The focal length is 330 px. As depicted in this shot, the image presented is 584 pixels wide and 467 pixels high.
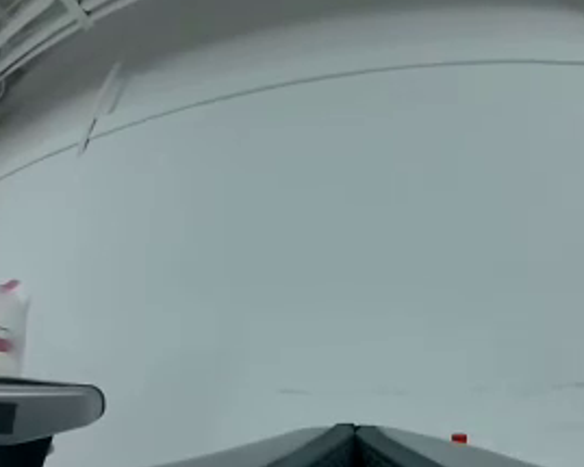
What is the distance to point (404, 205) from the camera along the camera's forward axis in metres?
0.845

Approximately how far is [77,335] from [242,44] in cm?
139.2

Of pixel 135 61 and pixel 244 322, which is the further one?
pixel 135 61

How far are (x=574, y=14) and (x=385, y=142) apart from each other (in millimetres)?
1155

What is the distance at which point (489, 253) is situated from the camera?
71.0cm

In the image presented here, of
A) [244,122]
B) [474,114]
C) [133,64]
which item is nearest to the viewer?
[474,114]

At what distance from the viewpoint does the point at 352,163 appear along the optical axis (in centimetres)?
95.9

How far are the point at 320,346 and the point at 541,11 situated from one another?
160.9 centimetres

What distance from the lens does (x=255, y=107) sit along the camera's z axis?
1.215 meters

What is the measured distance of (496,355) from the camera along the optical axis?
0.608 m

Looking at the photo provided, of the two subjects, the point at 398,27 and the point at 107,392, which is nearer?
the point at 107,392

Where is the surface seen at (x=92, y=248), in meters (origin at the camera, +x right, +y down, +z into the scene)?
(-0.780, 0.045, 1.225)

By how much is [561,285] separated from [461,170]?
40.8 cm

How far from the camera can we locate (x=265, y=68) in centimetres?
130.5

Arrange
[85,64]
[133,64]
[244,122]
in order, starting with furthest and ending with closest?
[85,64], [133,64], [244,122]

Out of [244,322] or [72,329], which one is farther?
[72,329]

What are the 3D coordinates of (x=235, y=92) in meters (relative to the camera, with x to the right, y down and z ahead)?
(-0.233, -0.558, 1.286)

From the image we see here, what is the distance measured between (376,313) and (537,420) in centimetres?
44.9

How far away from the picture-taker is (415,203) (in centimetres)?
83.7

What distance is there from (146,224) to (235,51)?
89.2 cm

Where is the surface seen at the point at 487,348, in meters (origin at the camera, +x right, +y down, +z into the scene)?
(0.434, 0.256, 0.621)

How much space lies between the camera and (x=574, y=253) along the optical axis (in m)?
0.625

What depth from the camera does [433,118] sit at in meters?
0.934
